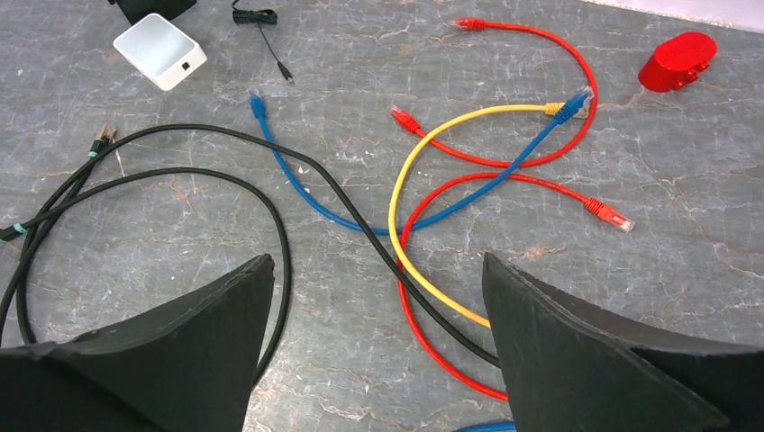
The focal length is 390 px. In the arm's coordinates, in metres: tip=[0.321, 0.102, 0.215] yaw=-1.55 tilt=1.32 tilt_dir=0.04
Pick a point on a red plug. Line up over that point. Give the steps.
Red plug: at (404, 119)
Spot straight below the gripper: (401, 337)
Gap right in the image ≈ 0.011 m
Gap up in the image ≈ 0.221 m
Image right, in the arm's axes = (cos(yaw), sin(yaw)) = (cos(-1.55), sin(-1.55)) = (0.021, -1.000)
Image up, in the arm's axes = (-sin(yaw), cos(yaw)) = (1.000, 0.021)
Move = gap right × image right + gap up × image up = 0.011 × (0.021, -1.000) + 0.221 × (1.000, 0.021) = (0.221, -0.006) m
Target = tip + move = (0.321, 0.102) + (0.221, -0.006) = (0.542, 0.096) m
Length of the move = √(0.221² + (-0.006)²) = 0.221 m
Lined up before the move (within 0.02 m)? 0.221 ≥ 0.02, so no
